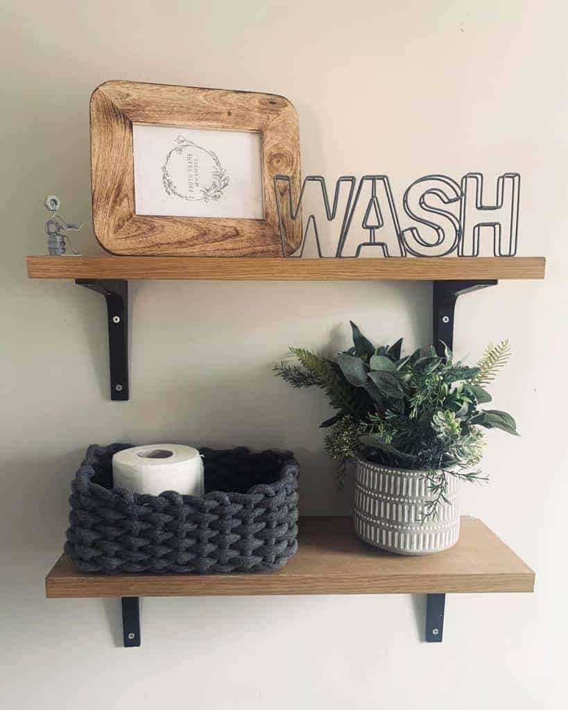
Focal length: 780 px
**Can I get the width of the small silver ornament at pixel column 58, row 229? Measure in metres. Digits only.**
0.044

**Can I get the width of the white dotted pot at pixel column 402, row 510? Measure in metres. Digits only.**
0.137

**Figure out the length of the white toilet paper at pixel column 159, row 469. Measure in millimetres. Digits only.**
106

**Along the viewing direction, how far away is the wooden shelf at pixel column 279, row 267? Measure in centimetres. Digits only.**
87.4

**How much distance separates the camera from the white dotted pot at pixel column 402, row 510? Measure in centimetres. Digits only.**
92.3

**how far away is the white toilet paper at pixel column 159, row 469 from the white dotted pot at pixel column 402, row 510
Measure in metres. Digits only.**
0.290

